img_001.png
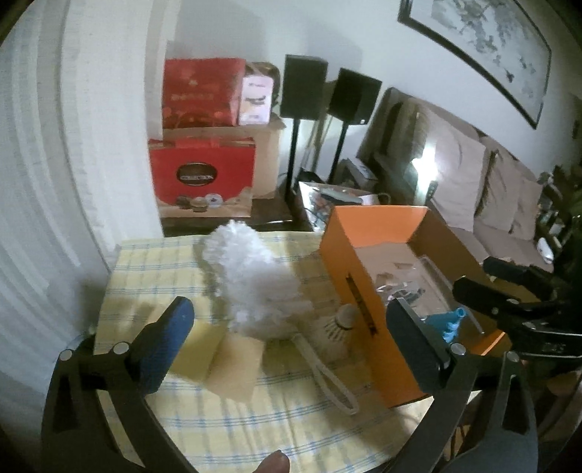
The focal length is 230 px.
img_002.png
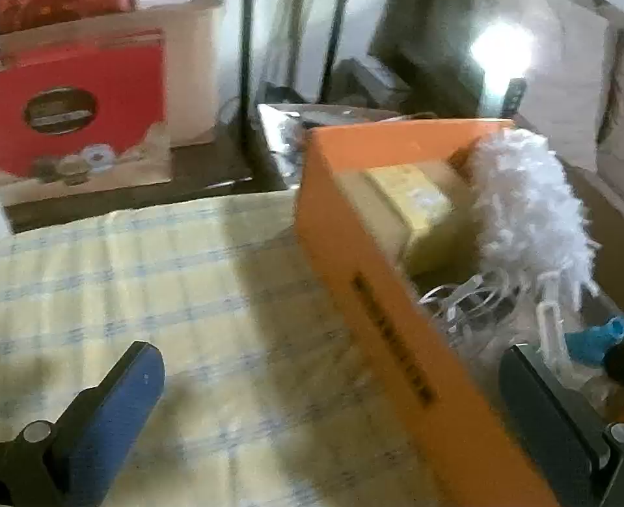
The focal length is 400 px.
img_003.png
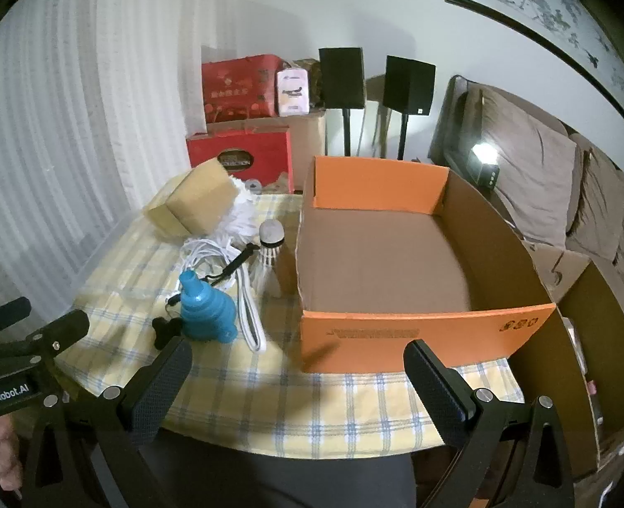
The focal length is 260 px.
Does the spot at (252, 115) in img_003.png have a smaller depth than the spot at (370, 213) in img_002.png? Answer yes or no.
No

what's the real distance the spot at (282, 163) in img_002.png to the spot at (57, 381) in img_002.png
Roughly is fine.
48 centimetres

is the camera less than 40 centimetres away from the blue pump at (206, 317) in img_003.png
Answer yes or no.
Yes

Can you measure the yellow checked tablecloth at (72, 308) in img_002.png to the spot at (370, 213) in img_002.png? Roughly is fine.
22 centimetres

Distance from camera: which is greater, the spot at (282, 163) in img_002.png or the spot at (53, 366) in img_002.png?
The spot at (282, 163) in img_002.png

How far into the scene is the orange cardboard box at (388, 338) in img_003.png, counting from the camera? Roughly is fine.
17 centimetres

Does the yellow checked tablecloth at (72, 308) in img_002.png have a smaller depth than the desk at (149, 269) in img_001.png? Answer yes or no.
Yes

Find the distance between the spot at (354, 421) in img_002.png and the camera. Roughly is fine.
24 centimetres

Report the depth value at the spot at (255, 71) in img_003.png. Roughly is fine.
60 centimetres

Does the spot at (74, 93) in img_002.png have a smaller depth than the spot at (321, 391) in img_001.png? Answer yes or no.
No

